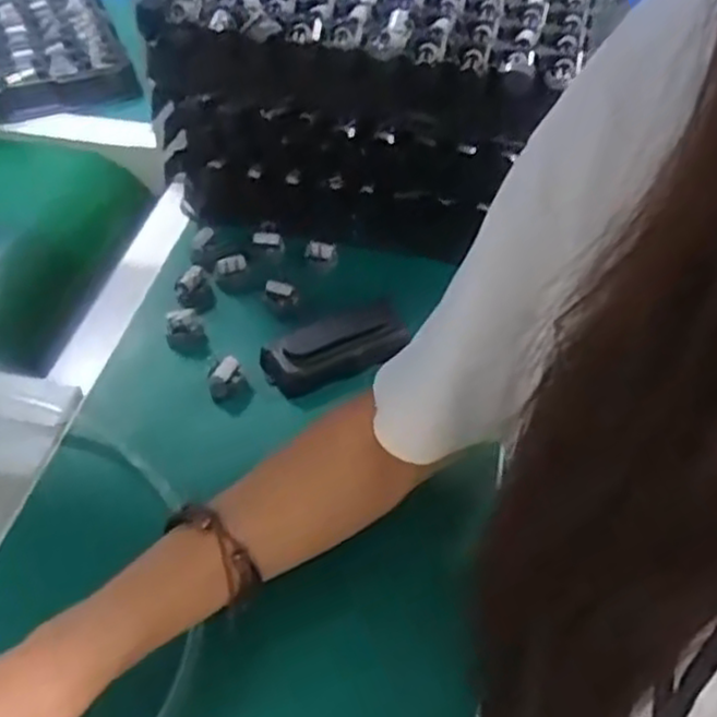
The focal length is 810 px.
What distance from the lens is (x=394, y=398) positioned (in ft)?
1.39

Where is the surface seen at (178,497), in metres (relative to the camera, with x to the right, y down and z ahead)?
(-0.120, 0.092, 0.541)

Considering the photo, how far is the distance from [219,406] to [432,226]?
0.24 metres

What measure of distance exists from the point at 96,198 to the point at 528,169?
1.914 ft

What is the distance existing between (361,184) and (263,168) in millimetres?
85

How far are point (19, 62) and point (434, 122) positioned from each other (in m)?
0.54

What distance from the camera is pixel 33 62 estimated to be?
0.90 metres

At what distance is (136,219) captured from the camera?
82.6 cm

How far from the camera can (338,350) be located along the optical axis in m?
0.59

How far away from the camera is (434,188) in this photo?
654mm

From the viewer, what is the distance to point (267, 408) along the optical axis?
1.926 ft

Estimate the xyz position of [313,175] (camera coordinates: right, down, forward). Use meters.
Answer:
(-0.038, -0.155, 0.678)

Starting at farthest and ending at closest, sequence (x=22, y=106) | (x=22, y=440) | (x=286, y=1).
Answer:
(x=22, y=106) → (x=286, y=1) → (x=22, y=440)

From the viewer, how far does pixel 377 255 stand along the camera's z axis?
0.68 meters

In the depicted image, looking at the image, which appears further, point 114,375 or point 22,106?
point 22,106

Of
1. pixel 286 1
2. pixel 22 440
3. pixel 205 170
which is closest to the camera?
pixel 22 440

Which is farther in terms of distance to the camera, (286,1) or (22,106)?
(22,106)

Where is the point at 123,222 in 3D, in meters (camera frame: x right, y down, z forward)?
(-0.240, -0.139, 0.823)

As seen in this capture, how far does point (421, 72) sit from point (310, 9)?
11.7cm

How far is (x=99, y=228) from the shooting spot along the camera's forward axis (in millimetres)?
812

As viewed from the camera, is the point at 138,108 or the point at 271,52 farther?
the point at 138,108

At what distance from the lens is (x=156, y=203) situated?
2.620ft

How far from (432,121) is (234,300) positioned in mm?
210
